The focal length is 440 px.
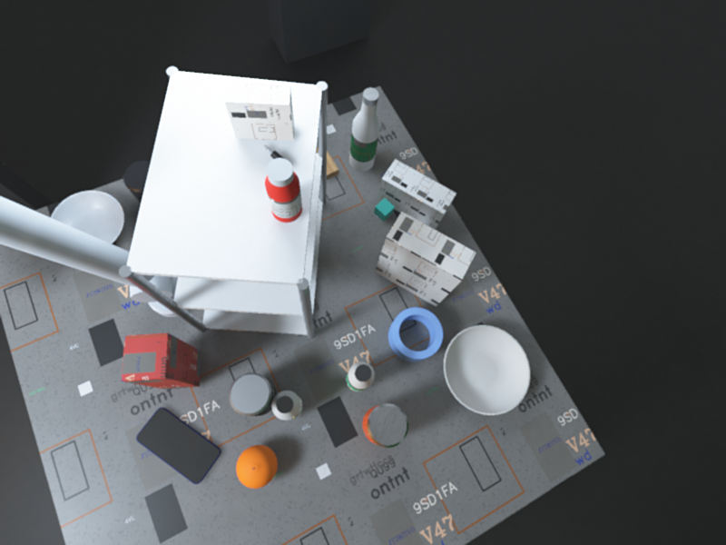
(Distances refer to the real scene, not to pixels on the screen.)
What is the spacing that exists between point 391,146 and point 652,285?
154.8cm

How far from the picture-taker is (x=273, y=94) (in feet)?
1.856

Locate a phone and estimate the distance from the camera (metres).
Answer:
[179,445], 0.828 metres

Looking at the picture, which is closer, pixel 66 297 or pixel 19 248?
pixel 19 248

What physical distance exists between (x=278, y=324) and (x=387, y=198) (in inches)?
14.72

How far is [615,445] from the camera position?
1.729m

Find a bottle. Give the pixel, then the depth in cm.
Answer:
(360, 376), 77.7 cm

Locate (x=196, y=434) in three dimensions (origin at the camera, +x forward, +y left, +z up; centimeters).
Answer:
(83.7, 31.7, -30.9)

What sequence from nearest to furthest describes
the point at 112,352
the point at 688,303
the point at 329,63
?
the point at 112,352
the point at 688,303
the point at 329,63

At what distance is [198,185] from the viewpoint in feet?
1.969

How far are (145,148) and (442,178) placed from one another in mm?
1353

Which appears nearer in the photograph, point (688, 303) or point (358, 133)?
point (358, 133)

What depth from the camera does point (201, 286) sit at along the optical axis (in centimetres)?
74.1

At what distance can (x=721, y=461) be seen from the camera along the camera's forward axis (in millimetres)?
1743

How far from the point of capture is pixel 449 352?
0.906 meters

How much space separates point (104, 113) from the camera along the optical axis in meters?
2.009

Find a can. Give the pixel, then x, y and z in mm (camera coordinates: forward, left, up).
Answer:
[386, 425], at (773, -41, -269)

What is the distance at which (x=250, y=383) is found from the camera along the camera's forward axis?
0.777 meters

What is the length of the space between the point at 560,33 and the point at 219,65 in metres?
1.823

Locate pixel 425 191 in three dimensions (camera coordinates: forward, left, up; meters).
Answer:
(0.946, -0.134, 0.175)
